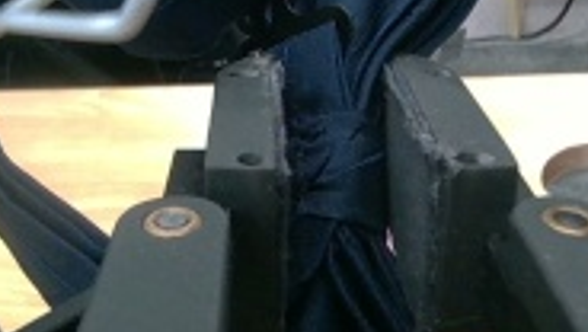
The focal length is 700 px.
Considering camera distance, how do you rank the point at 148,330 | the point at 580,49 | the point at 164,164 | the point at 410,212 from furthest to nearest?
the point at 580,49 → the point at 164,164 → the point at 410,212 → the point at 148,330

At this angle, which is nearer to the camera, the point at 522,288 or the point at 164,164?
the point at 522,288

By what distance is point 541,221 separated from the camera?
7.3cm

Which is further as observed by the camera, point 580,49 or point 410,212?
point 580,49

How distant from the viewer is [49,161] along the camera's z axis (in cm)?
46.7

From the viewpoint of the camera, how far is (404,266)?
0.298ft

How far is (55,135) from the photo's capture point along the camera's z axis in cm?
48.9

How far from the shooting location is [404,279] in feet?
0.299

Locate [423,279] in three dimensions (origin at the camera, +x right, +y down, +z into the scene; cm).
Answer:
(1.5, 1.3, 8.3)

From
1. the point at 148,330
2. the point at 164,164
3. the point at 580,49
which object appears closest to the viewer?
the point at 148,330

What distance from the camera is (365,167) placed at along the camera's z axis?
0.321ft

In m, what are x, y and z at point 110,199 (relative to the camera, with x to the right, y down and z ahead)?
(-0.110, 0.019, 0.418)

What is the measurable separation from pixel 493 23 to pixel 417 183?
163.6 cm

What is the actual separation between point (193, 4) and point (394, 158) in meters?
0.046

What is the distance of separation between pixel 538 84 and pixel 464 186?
1.141 feet

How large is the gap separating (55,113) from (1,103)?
6.7 centimetres

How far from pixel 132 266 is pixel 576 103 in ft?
1.176

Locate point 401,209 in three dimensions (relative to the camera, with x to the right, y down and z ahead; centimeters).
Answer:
(1.4, 0.5, 9.1)

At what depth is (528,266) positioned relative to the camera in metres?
0.069

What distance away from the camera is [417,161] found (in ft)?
0.273

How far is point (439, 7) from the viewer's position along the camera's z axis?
0.113 m

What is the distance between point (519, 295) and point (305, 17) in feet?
0.201

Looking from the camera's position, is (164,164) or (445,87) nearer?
(445,87)
